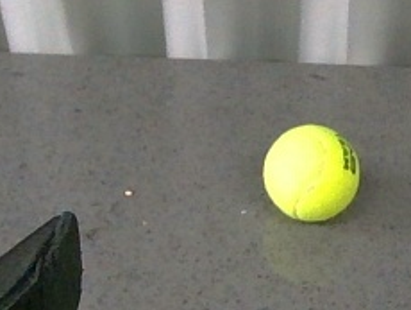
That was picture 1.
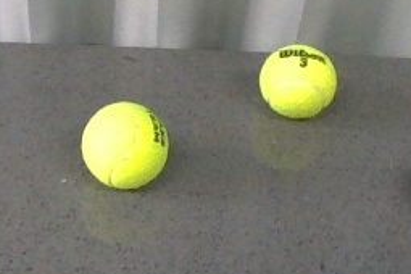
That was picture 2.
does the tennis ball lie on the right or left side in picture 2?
Left.
